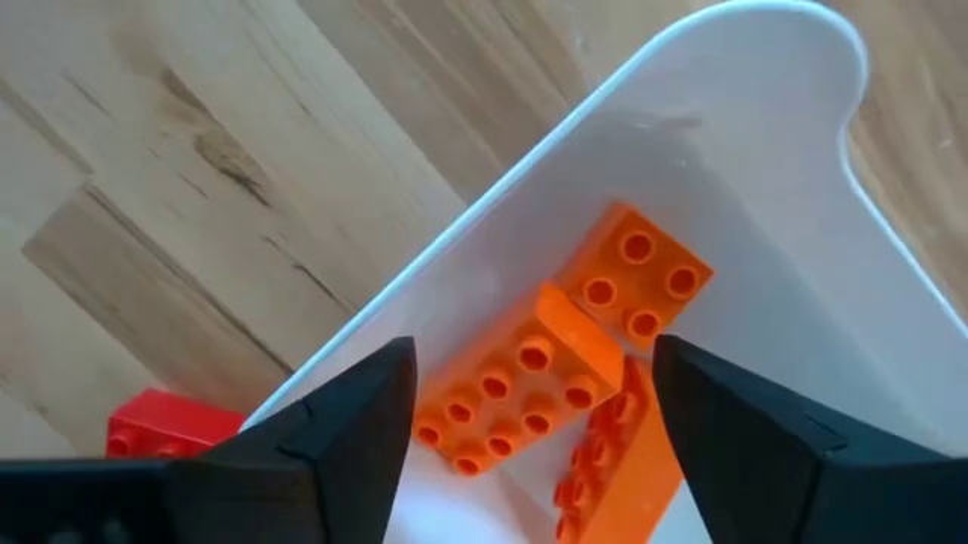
[request] From what the wrist cam shows, up or down to be dead-on the white bin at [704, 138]?
(a) up
(b) down
[reply] a
[request] Calculate the gripper-frame translation, excluding approach, that aligns the gripper with the orange studded block at [632, 277].
(a) left: 1.1 inches, up: 0.3 inches
(b) right: 1.1 inches, up: 0.3 inches
[reply] b
[request] sideways offset the white bin vs gripper
(a) right: 2.1 inches
(b) left: 2.1 inches
[reply] a
